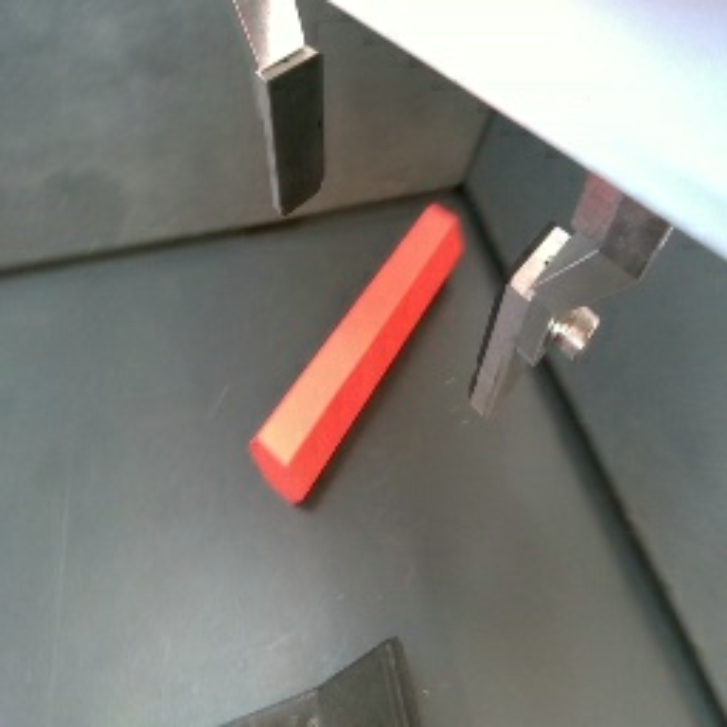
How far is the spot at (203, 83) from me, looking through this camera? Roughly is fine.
Its depth is about 26 cm.
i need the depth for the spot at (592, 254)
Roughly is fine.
Its depth is about 9 cm.
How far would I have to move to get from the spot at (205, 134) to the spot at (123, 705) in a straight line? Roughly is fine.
roughly 23 cm
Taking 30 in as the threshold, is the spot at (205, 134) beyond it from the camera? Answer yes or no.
No.
